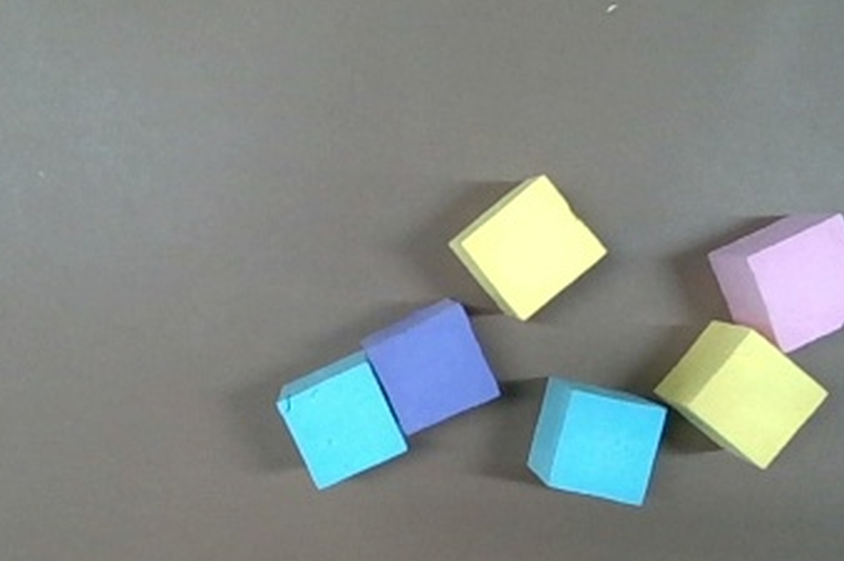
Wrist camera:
### Which side edge of the image does the pink foam cube located at column 793, row 279 fail to be nearer to than the cyan block located at column 338, row 420, right or left? Return JSON.
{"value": "left"}

### After a pan to centre the pink foam cube located at column 793, row 279 that stops halfway, on which side of centre does the pink foam cube located at column 793, row 279 remain, right or left? Return JSON.
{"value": "right"}

